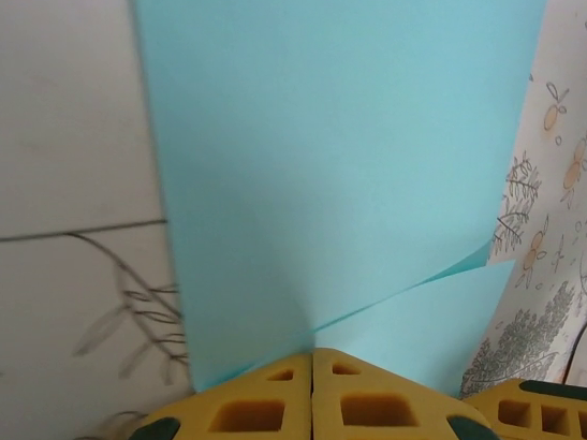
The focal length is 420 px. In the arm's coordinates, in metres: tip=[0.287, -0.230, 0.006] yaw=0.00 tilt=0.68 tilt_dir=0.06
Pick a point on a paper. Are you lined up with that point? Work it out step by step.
Paper: at (328, 138)
Where the gripper would land if lowered vertically: (306, 367)
Error right in the image ≈ 0.005 m
Error up in the image ≈ 0.051 m
Image right, in the arm's axes = (cos(yaw), sin(yaw)) = (cos(0.00), sin(0.00)) = (1.000, 0.000)
Image up, in the arm's axes = (-sin(yaw), cos(yaw)) = (0.000, 1.000)
Move = error right × image right + error up × image up = 0.005 × (1.000, 0.000) + 0.051 × (0.000, 1.000) = (0.005, 0.051) m
New position = tip + move = (0.287, -0.230) + (0.005, 0.051) = (0.292, -0.179) m
Length of the move = √(0.005² + 0.051²) = 0.051 m
Lined up (within 0.02 m)? 0.051 ≥ 0.02, so no
